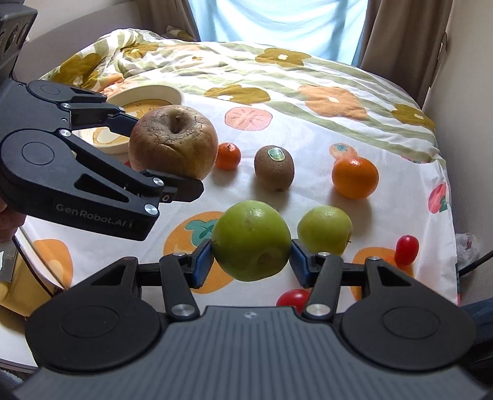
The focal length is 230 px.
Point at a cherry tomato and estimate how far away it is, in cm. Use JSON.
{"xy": [407, 249], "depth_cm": 21.1}
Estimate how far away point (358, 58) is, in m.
1.206
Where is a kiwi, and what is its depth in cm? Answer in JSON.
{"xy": [274, 168], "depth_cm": 26.6}
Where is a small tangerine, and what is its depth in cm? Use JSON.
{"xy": [227, 155], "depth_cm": 29.0}
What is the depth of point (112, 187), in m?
0.092
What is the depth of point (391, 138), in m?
0.676
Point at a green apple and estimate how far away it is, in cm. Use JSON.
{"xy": [251, 244], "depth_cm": 11.6}
